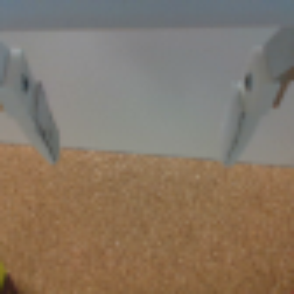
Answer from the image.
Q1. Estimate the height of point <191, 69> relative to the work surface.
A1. about 4.9 in

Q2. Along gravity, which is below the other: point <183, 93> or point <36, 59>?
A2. point <183, 93>

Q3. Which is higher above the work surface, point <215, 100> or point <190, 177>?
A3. point <215, 100>

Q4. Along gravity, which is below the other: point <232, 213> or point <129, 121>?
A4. point <232, 213>

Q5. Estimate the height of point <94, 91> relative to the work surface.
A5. about 3.4 in

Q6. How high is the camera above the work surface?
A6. about 13.4 in

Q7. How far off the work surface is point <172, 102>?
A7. about 3.2 in

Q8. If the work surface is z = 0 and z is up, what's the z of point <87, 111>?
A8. about 2.2 in

